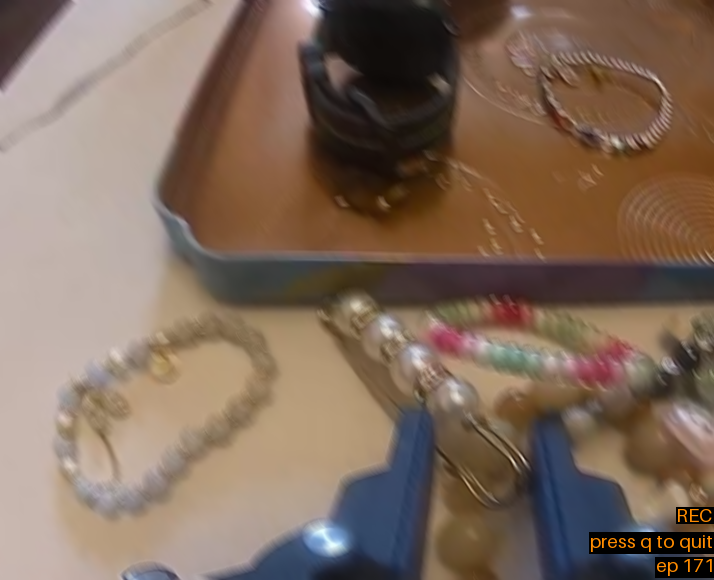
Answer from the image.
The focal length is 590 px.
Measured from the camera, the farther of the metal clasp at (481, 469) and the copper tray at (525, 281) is the copper tray.
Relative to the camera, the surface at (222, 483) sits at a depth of 5.4 inches.
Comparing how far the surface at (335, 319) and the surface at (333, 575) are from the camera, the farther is the surface at (335, 319).
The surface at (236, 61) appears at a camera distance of 9.0 inches.
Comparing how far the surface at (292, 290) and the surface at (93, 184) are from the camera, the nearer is the surface at (292, 290).
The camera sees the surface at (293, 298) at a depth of 6.3 inches.
